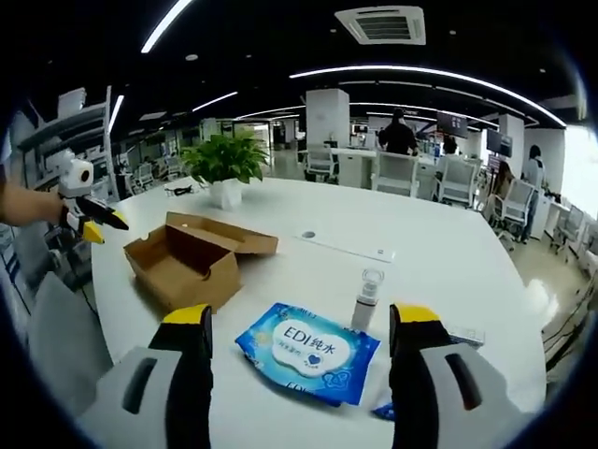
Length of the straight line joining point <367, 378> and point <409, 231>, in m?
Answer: 0.496 metres.
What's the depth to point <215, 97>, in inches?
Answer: 173.6 inches.
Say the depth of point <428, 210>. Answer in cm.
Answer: 74.0 centimetres.
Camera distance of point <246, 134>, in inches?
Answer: 30.1 inches.
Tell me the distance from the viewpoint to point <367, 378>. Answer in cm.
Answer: 19.6 centimetres.
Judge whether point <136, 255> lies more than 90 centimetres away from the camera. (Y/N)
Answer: N.
